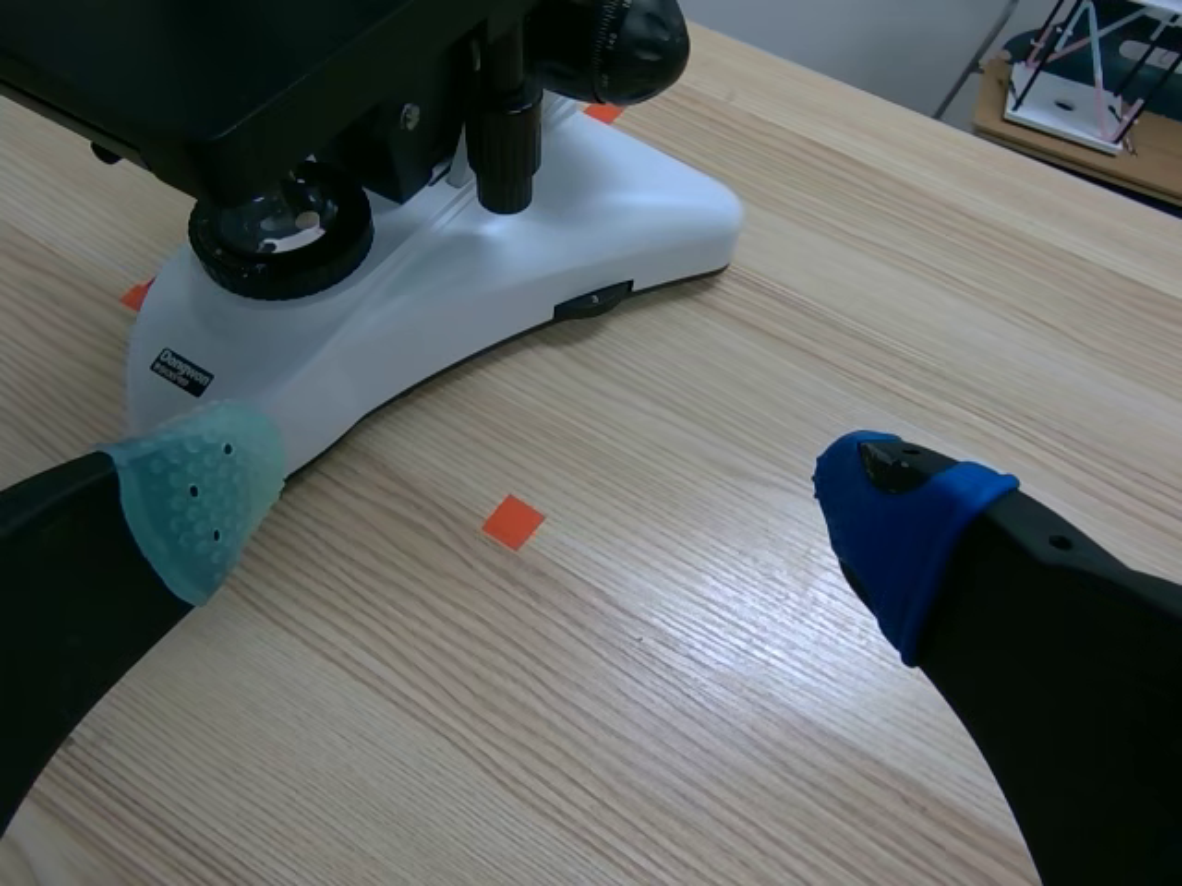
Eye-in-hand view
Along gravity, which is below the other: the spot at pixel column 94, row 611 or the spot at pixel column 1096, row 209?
The spot at pixel column 1096, row 209
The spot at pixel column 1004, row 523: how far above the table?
210 mm
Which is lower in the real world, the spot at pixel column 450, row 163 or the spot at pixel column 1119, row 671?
The spot at pixel column 450, row 163
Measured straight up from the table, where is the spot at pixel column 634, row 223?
50 mm
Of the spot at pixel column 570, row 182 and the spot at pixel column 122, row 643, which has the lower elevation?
The spot at pixel column 570, row 182
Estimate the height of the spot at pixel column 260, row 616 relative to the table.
0 mm
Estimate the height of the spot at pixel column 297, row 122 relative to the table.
175 mm
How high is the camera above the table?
281 mm
